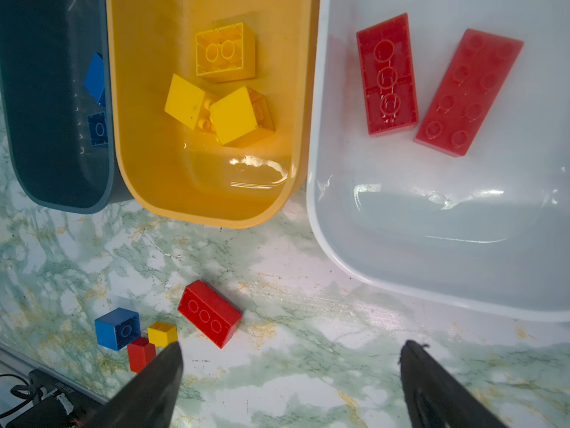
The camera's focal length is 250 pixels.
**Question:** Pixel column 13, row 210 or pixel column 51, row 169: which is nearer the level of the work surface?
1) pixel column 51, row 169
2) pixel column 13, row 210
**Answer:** 2

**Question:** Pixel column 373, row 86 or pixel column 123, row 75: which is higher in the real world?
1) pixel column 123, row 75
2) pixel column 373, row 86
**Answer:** 1

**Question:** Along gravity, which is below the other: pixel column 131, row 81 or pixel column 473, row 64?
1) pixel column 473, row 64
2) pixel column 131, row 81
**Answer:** 1

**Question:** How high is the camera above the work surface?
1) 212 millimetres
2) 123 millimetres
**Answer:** 1

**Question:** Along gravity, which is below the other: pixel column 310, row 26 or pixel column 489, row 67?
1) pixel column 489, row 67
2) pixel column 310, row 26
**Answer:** 1

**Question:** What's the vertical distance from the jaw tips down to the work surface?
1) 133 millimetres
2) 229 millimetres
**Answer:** 1

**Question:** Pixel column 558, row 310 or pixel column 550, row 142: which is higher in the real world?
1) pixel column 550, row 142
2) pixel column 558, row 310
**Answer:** 2

